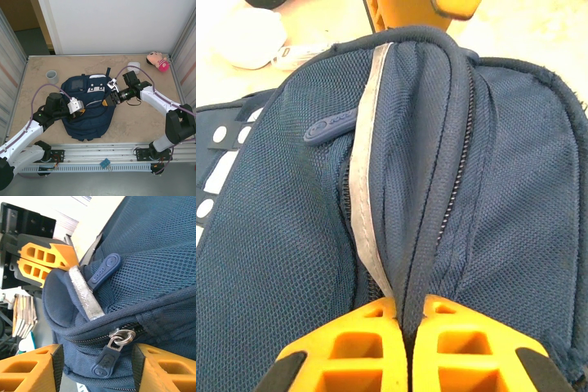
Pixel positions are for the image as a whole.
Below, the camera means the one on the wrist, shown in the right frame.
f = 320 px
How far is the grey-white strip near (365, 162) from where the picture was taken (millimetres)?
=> The distance from the camera to the grey-white strip near (365, 162) is 112 millimetres.
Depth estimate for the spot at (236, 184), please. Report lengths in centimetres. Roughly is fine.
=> The z-distance from the camera to the spot at (236, 184) is 15 centimetres.
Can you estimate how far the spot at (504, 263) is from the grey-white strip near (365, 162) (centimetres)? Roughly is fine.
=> The grey-white strip near (365, 162) and the spot at (504, 263) sit about 6 centimetres from each other.
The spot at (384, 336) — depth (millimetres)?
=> The distance from the camera to the spot at (384, 336) is 69 millimetres.
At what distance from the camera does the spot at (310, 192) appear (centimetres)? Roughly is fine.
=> Along the camera's viewing axis, the spot at (310, 192) is 13 centimetres out.
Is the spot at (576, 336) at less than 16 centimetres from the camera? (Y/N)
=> Y
